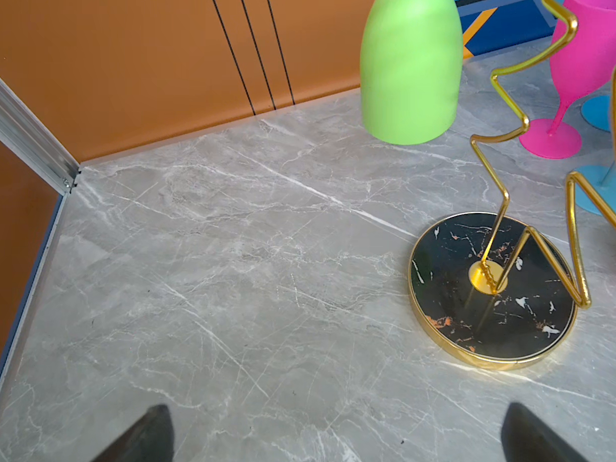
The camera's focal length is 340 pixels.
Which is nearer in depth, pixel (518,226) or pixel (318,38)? pixel (518,226)
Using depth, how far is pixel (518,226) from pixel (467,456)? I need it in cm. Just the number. 21.5
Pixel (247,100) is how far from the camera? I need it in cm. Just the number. 60.2
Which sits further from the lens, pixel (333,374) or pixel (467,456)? pixel (333,374)
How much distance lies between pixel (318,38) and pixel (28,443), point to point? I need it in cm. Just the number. 58.6
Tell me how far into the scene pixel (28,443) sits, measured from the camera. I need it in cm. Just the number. 35.2
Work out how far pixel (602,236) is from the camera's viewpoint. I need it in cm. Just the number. 33.8
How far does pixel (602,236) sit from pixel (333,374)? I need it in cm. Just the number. 31.9
